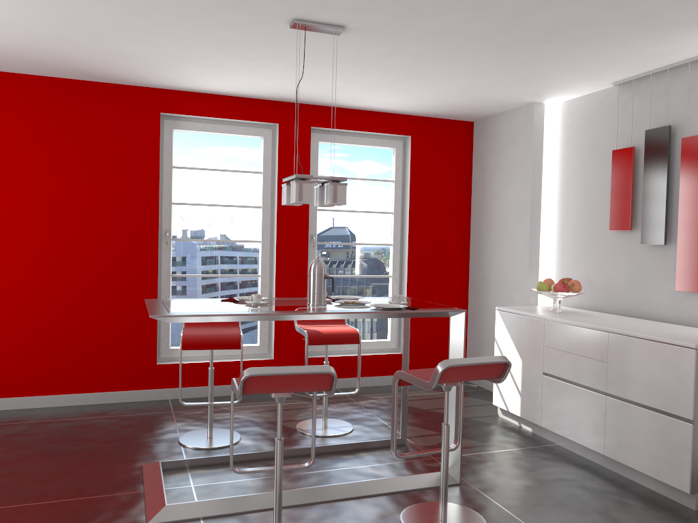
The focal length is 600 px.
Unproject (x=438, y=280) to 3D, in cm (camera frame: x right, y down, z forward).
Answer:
(88, 19, 597)

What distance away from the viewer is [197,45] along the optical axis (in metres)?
3.88

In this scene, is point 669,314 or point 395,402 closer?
point 395,402

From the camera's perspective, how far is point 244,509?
3028 mm

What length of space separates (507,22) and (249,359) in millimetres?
3469

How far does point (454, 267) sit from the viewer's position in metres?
6.02

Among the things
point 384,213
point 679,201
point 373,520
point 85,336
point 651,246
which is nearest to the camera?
point 373,520

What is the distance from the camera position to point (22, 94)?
465cm

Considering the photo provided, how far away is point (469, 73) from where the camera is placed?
14.2 feet

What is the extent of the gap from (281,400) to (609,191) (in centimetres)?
322

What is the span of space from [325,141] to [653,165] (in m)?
2.77

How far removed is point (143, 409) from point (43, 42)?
108 inches

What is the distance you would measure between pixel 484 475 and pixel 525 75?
109 inches

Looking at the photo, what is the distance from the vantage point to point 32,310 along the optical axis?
4735mm

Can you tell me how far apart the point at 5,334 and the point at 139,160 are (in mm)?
1706

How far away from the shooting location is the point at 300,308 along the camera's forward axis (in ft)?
10.8

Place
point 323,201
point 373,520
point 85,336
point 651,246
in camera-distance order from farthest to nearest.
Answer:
point 85,336 > point 651,246 > point 323,201 > point 373,520

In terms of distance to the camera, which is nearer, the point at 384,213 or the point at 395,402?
the point at 395,402

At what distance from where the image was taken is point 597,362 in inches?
149

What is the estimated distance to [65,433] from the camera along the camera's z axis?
4163 mm

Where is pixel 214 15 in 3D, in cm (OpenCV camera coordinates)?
(-74, -136, 334)

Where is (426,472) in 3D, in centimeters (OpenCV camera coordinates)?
(44, 122, 348)
